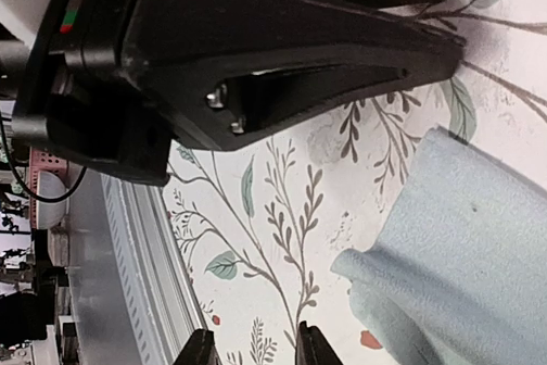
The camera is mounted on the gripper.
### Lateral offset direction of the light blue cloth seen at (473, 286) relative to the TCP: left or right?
I'd say right.

